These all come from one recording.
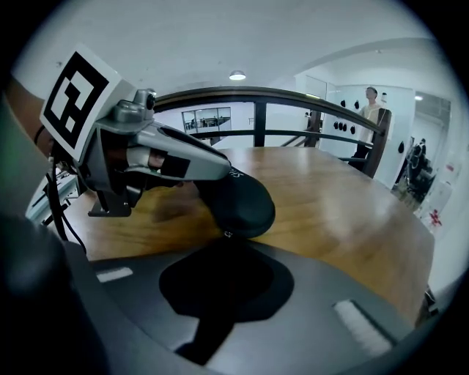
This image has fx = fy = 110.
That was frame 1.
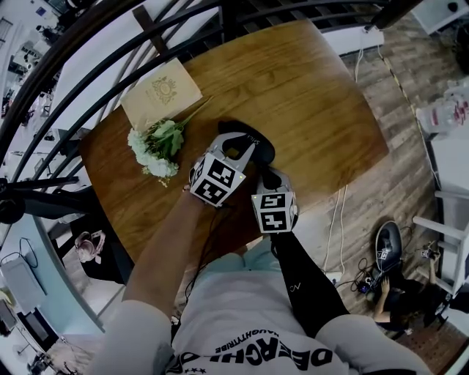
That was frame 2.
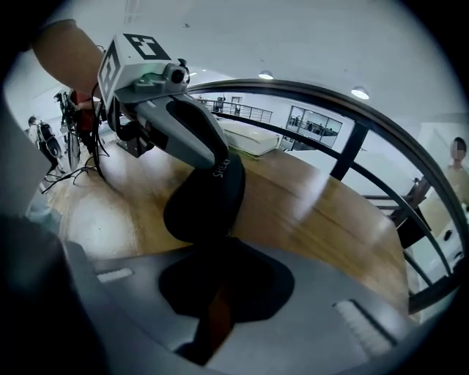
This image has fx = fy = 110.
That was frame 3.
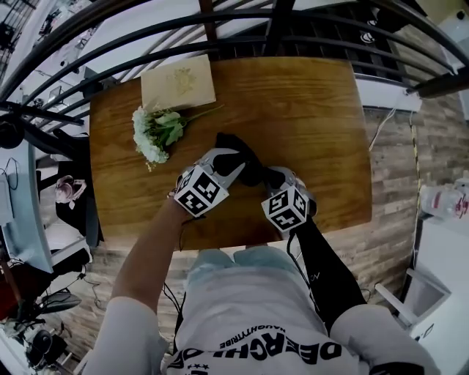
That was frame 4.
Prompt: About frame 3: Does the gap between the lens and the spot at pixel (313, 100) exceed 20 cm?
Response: Yep.

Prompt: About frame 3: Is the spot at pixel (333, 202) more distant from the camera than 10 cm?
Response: Yep.

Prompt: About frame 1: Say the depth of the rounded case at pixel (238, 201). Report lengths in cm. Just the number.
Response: 11

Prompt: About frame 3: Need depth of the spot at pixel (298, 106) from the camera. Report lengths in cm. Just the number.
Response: 428

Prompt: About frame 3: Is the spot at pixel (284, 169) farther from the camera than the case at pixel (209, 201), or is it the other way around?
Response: spot at pixel (284, 169)

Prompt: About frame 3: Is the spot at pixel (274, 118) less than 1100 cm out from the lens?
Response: Yep.

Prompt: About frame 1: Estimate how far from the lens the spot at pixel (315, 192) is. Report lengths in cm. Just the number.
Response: 18

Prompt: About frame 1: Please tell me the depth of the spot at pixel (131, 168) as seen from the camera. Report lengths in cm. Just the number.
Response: 7

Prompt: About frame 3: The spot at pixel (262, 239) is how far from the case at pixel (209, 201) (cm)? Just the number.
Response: 8

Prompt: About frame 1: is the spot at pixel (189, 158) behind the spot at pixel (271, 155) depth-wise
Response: Nope.

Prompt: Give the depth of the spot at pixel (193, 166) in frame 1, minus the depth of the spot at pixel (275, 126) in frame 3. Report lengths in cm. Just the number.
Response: -42

